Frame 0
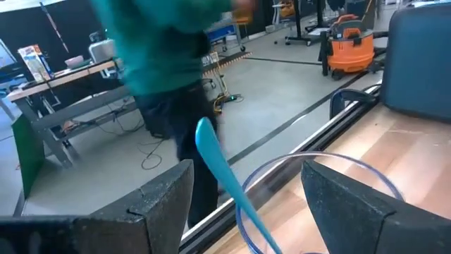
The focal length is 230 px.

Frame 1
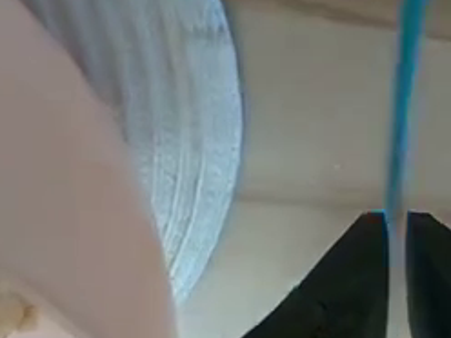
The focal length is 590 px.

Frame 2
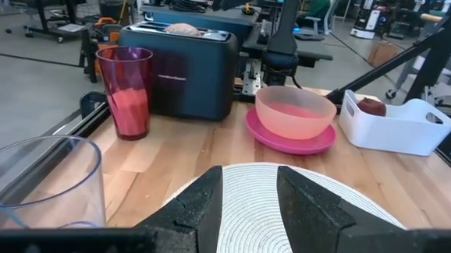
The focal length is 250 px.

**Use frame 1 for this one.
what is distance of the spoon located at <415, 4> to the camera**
It's 0.4 ft away.

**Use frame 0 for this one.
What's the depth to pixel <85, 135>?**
Maybe 9.8 ft.

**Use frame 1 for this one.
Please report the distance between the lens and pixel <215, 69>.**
I'd say 0.4 ft.

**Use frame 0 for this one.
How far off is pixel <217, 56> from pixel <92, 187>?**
That's roughly 9.5 ft.

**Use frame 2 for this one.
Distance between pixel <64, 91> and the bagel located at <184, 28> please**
roughly 7.9 ft

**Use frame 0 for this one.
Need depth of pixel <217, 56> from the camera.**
Depth: 13.2 ft.

